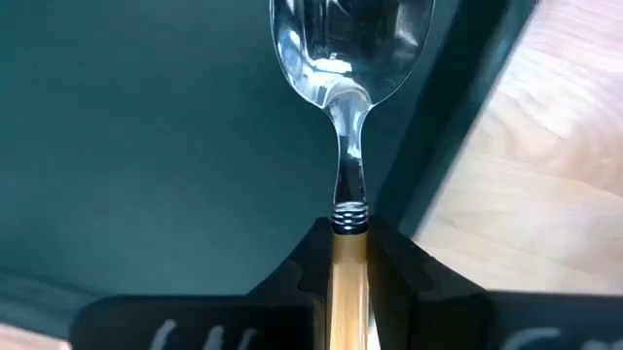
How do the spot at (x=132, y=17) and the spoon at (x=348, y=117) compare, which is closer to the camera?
the spoon at (x=348, y=117)
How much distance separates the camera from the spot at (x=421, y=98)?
13.9 cm
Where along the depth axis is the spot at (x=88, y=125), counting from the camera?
15.1 cm
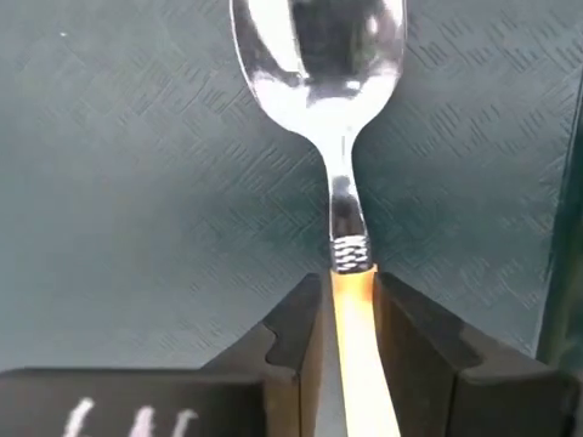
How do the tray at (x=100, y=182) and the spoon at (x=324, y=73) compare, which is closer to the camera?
the spoon
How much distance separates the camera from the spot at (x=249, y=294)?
11.7 cm
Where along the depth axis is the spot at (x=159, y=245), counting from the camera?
11.6 cm
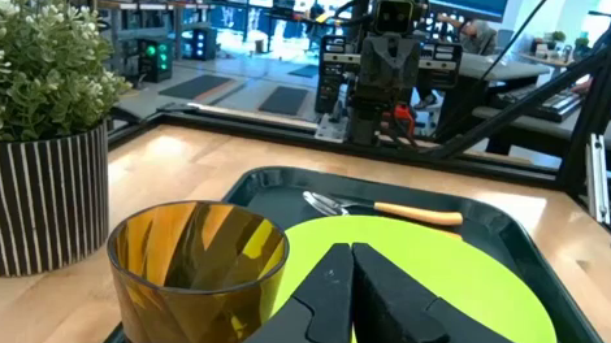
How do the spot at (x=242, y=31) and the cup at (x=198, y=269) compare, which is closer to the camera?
the cup at (x=198, y=269)
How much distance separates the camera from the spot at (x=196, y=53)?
536.0 cm
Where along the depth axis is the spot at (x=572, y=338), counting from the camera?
33.8 cm
